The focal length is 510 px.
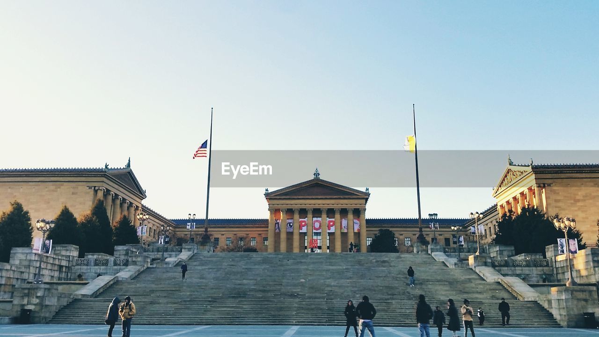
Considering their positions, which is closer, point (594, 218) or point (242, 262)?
point (242, 262)

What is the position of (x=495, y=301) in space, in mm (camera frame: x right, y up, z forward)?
(11323, -7671, 29562)

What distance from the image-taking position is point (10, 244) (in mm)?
42094

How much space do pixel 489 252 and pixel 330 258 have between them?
1389cm

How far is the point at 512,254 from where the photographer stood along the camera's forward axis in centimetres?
4316

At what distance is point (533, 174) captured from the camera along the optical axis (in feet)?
232

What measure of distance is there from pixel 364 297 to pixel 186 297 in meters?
17.4

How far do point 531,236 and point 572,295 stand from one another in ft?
78.9

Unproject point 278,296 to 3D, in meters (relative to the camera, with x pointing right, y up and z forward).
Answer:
(-1.26, -7.70, 30.89)

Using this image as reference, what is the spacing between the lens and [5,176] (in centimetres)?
7600

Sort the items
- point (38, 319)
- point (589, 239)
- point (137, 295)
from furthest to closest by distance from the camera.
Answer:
point (589, 239) → point (137, 295) → point (38, 319)

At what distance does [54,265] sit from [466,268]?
31.2 meters

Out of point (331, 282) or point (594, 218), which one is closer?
point (331, 282)

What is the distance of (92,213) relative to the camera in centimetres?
5638

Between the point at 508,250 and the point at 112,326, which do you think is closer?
the point at 112,326

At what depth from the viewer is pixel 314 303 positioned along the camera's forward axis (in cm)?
2917

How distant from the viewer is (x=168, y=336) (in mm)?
18719

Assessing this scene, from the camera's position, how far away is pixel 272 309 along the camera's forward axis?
28172mm

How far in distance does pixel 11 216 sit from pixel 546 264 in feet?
142

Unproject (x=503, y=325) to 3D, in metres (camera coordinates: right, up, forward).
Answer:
(10.08, -7.76, 25.28)

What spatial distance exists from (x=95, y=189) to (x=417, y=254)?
164 ft

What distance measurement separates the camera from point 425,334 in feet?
53.6

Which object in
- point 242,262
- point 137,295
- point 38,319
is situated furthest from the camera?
point 242,262
